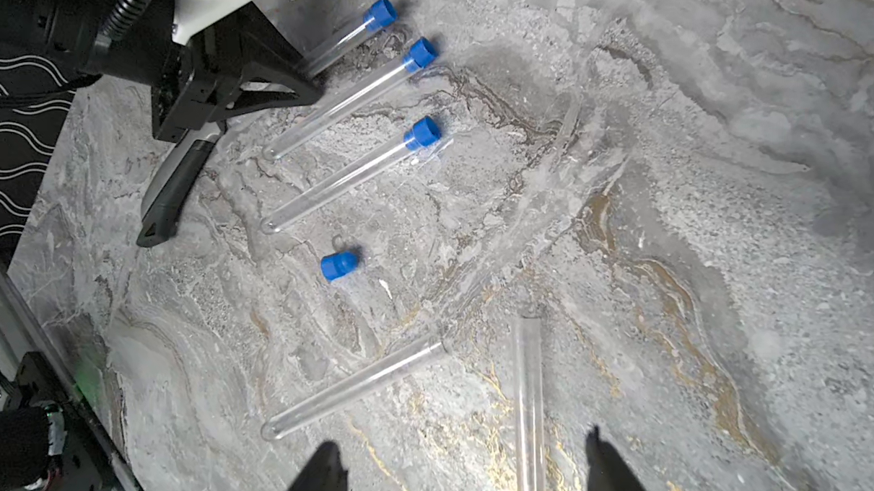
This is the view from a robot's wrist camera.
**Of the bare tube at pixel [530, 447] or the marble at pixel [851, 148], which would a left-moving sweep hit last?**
the bare tube

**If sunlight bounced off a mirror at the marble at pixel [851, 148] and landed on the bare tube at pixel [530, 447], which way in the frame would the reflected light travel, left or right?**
left

